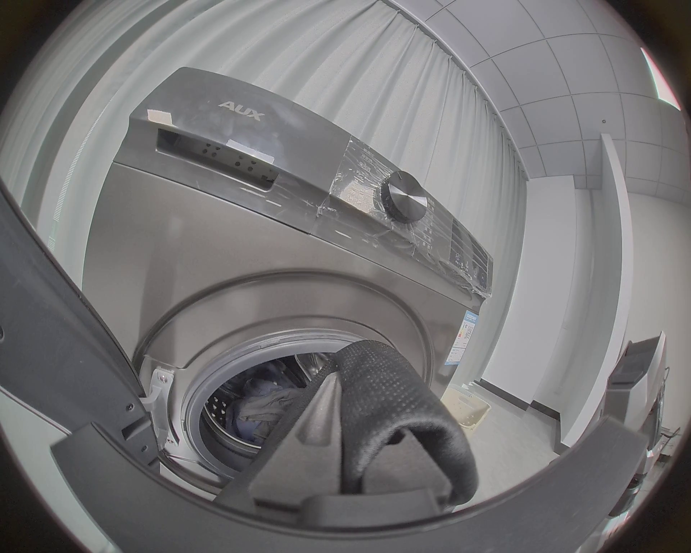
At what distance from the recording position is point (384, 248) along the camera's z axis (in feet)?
0.670

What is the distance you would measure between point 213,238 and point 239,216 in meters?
0.029

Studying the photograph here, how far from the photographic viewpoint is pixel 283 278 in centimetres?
17.6

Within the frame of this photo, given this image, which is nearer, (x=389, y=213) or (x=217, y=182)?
(x=217, y=182)

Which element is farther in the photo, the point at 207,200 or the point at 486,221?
the point at 486,221

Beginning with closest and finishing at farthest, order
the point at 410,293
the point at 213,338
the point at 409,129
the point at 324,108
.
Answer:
the point at 213,338, the point at 410,293, the point at 324,108, the point at 409,129

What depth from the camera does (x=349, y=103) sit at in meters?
0.682

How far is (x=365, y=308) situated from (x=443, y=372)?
24.5 centimetres

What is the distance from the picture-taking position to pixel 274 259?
0.526ft

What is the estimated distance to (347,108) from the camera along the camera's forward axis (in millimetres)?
684

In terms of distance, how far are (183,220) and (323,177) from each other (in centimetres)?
12.8

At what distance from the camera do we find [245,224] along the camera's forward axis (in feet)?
0.476

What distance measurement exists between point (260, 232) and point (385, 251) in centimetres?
13.1

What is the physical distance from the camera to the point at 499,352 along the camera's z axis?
1.803m

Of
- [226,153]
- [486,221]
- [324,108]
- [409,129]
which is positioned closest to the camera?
[226,153]

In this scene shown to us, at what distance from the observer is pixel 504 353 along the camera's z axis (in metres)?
1.749

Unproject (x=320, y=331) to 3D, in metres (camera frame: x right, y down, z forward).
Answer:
(-0.028, 0.062, 0.200)

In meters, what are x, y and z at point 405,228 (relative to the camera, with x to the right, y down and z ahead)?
(0.068, -0.054, 0.205)

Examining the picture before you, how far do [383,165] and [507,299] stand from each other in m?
2.548

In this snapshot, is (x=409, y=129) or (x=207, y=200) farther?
(x=409, y=129)

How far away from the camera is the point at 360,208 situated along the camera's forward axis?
0.582ft

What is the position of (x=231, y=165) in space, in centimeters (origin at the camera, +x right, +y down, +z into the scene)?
(-9.8, -9.4, 13.1)

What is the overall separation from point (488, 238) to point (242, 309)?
1.788 metres
